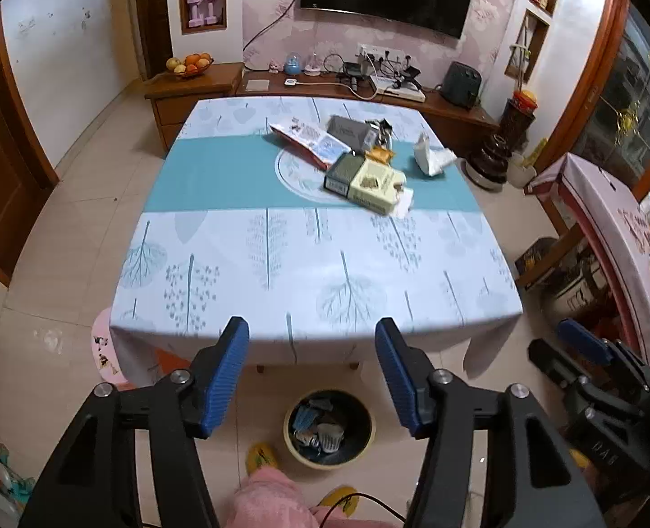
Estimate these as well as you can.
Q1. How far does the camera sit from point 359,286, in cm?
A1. approx. 39.5 centimetres

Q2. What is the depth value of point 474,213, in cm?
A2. approx. 51.6 centimetres

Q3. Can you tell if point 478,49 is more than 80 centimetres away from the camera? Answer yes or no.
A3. yes

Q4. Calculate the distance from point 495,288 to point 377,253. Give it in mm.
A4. approx. 226 millimetres

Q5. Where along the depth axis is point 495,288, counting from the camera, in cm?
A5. approx. 42.0 centimetres

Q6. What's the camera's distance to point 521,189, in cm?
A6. approx. 187.7 centimetres

